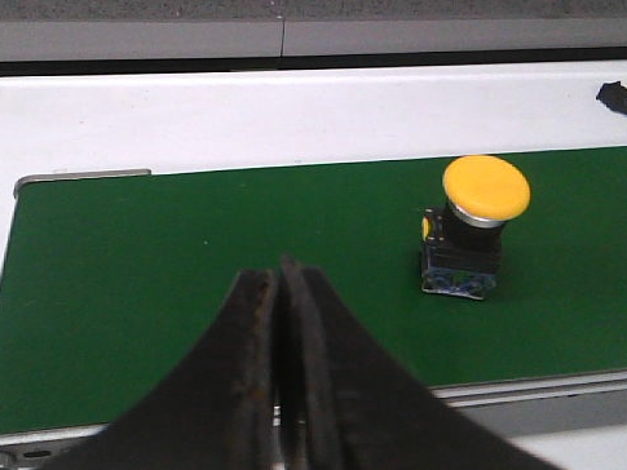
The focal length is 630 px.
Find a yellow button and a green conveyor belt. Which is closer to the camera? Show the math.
Yellow button: at (482, 183), depth ≈ 29.2 cm
Green conveyor belt: at (123, 264), depth ≈ 33.9 cm
Depths: 29.2 < 33.9
Answer: yellow button
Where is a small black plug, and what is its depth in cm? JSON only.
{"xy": [614, 96], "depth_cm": 54.8}
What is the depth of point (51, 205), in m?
0.36
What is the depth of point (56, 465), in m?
0.06
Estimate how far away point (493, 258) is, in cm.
31.0
